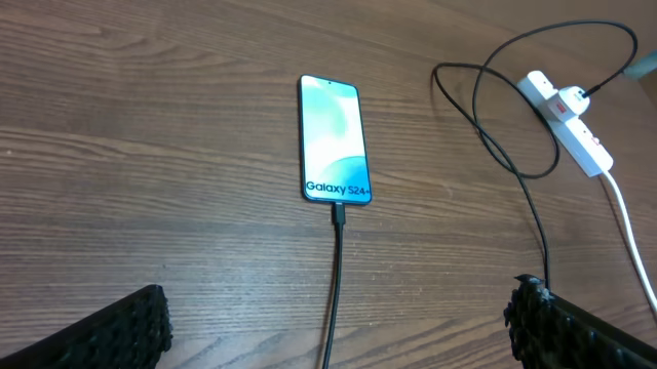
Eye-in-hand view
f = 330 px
Operator: In three-dimensional space, how far apart are point x=151, y=24 and point x=474, y=18? No need to be exact.
Robot: 58 cm
Operator: What distance separates point x=561, y=311 from the camera? No need to be exact.
Robot: 8 cm
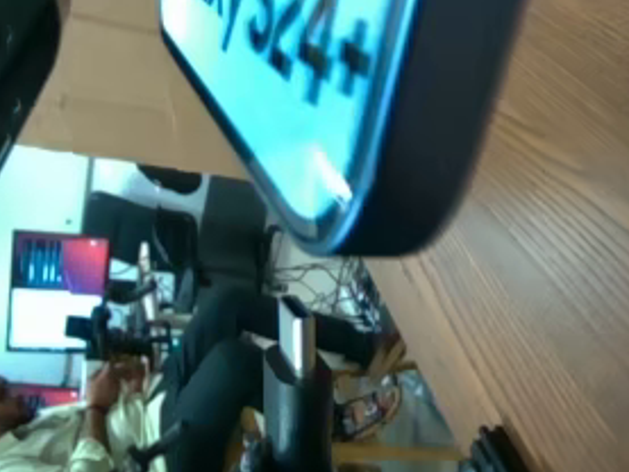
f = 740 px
Operator: In three-dimensional space, how far apart are point x=62, y=100 and point x=253, y=28? No need to be exact.
Robot: 84 cm
Operator: What distance separates point x=51, y=277 from the camera? No need to be exact.
Robot: 405 cm
